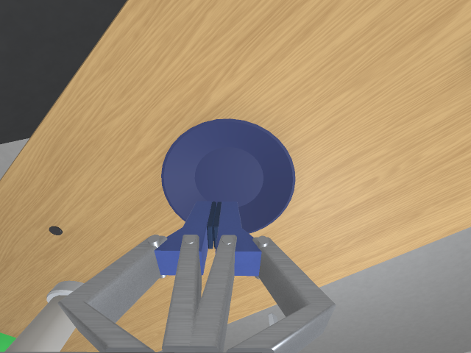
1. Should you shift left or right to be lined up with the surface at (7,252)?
left
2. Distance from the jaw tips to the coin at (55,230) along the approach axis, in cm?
~11.8 cm
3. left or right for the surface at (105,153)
left
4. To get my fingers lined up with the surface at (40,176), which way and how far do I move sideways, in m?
left by 0.252 m
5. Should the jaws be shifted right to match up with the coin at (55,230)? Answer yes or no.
no
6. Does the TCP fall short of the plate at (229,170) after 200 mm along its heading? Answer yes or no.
no
